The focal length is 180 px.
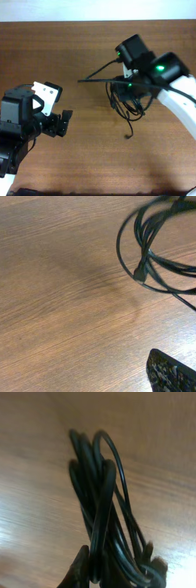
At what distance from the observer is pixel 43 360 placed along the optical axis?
0.999 feet

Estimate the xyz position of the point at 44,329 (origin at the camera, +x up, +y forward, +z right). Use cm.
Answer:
(-6.6, 32.2, -10.0)

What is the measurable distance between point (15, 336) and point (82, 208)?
1.094 ft

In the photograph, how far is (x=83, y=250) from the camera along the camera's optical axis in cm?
39.4

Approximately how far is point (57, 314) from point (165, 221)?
0.352 m

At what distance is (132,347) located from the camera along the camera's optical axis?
346mm

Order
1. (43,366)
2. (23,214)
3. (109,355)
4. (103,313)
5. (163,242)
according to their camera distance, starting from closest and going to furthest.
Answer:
(43,366)
(109,355)
(103,313)
(23,214)
(163,242)

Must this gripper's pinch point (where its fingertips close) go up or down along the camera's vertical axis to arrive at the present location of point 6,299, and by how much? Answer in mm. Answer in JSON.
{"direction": "up", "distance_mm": 24}

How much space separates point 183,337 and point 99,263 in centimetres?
22.7

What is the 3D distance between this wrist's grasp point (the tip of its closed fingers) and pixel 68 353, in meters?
0.239

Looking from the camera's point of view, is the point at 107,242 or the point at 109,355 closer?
the point at 109,355

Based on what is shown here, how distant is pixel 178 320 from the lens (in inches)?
15.14

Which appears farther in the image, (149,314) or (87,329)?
(149,314)

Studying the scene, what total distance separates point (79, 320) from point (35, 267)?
14.5 centimetres

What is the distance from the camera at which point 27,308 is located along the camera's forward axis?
0.327m

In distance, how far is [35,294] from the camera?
0.340 m

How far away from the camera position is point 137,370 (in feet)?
1.097

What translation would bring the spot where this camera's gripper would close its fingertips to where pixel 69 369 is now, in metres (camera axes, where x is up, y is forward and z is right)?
(-0.101, 0.215, -0.036)

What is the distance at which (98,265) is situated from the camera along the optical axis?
0.389 metres

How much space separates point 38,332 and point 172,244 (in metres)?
0.366

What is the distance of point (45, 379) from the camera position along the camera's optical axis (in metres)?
0.296

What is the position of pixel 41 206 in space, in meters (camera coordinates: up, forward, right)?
(0.210, 0.409, -0.137)

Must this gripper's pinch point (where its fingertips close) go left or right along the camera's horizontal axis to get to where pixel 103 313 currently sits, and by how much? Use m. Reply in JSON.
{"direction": "right", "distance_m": 0.023}

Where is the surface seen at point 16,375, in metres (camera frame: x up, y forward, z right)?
(-0.142, 0.287, -0.140)

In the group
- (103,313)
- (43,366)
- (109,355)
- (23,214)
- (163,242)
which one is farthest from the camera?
(163,242)

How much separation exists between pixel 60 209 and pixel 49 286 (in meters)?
0.199

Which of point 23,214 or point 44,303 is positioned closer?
point 44,303
